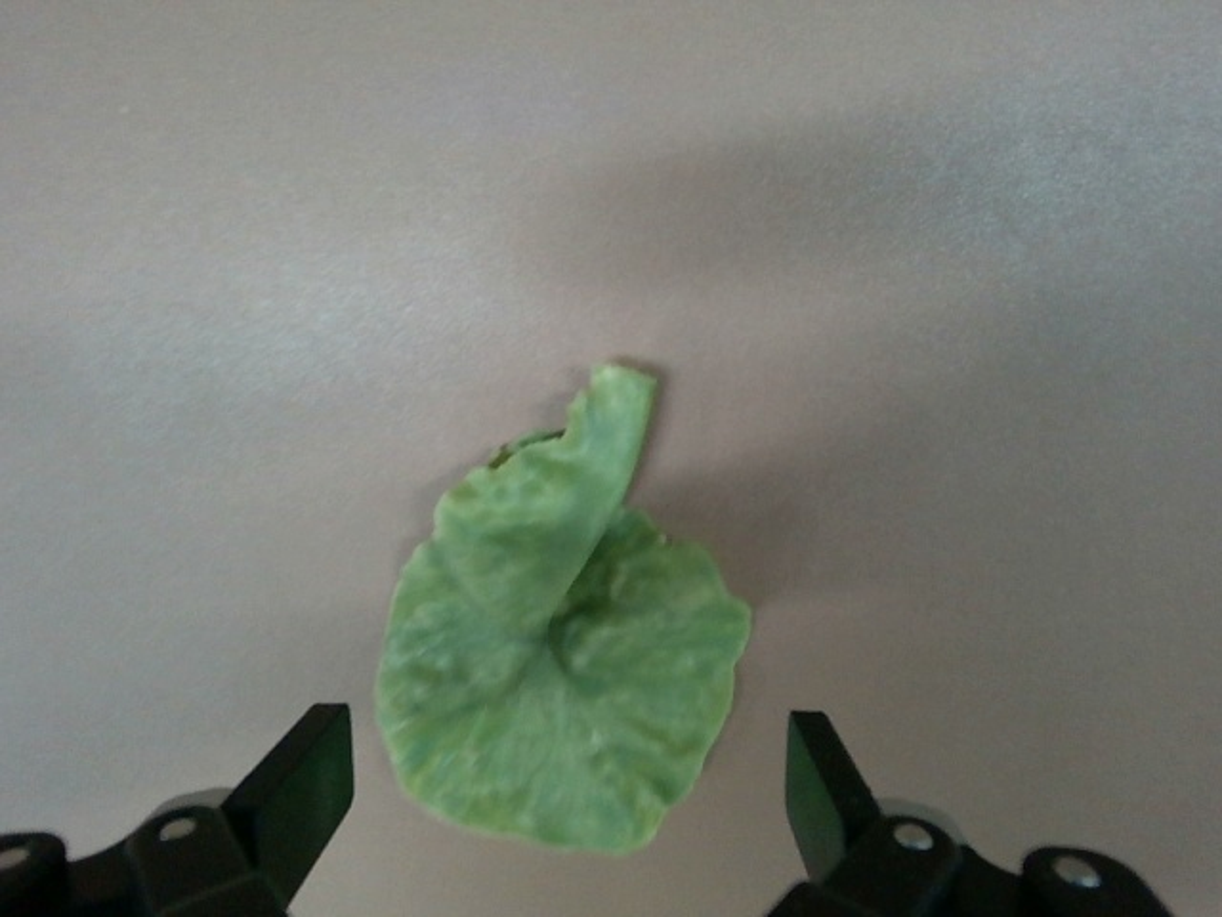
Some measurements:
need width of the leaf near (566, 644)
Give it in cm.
9.9
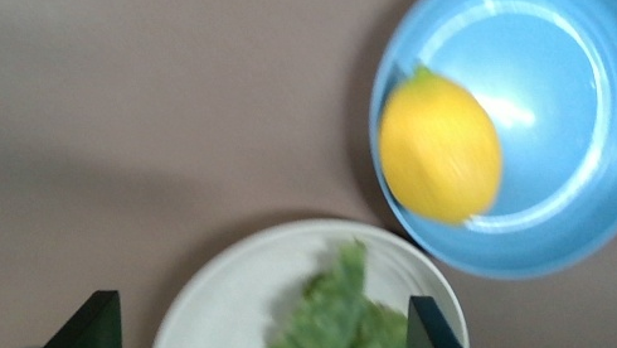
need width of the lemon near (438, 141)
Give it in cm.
6.8
